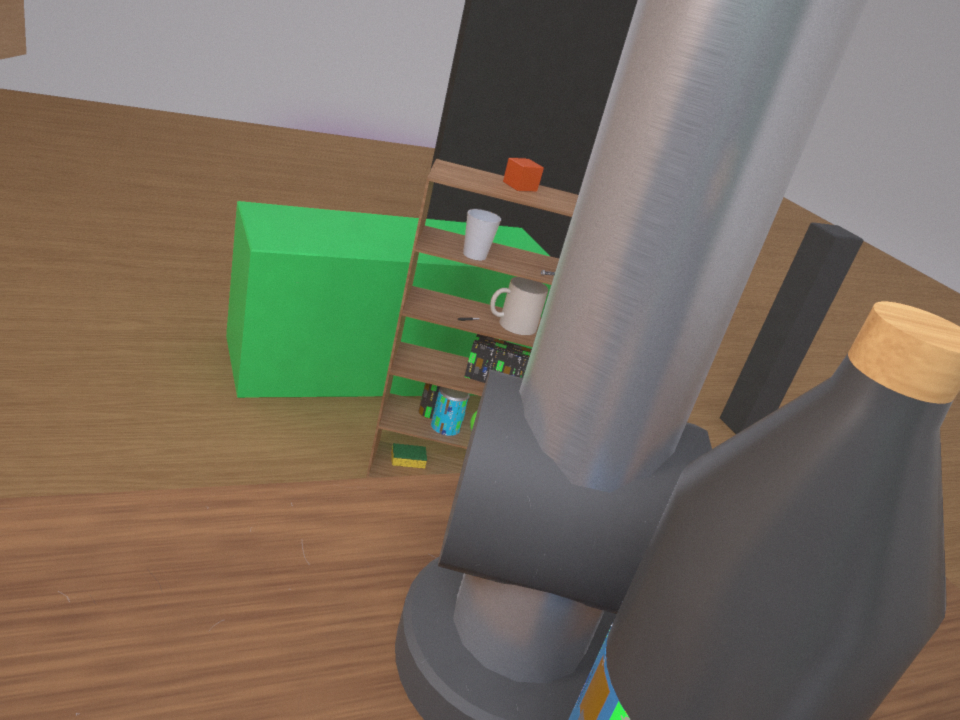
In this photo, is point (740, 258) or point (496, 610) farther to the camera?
point (496, 610)

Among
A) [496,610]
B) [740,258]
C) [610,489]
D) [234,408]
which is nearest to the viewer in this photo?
[740,258]

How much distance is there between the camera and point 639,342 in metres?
0.316

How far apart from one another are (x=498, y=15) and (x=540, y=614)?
2818 mm

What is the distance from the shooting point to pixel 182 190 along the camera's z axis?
10.525 feet

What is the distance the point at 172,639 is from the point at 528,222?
3.048 metres

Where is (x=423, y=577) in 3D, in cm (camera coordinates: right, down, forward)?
(-3.4, 13.3, 46.2)

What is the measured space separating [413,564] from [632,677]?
0.275 metres

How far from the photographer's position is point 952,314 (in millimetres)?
4283

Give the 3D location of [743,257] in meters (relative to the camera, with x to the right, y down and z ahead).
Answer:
(0.107, -0.042, 0.307)

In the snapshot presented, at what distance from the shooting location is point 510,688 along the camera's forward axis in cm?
40.8

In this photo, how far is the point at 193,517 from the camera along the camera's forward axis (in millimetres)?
508

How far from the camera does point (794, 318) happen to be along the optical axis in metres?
2.281

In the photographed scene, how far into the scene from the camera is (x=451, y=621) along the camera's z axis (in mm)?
438

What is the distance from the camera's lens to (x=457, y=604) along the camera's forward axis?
43.5 cm

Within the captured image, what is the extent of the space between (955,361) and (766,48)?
128 mm

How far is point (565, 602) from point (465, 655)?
74 millimetres

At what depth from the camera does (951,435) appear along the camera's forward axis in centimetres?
288.7

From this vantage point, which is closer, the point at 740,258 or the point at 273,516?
the point at 740,258

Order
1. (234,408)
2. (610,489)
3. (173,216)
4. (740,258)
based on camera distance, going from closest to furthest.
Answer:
(740,258) < (610,489) < (234,408) < (173,216)

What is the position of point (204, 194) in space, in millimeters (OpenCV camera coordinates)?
(-1173, -705, 3227)

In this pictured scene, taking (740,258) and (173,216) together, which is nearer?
(740,258)

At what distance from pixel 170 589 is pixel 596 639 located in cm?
25.7
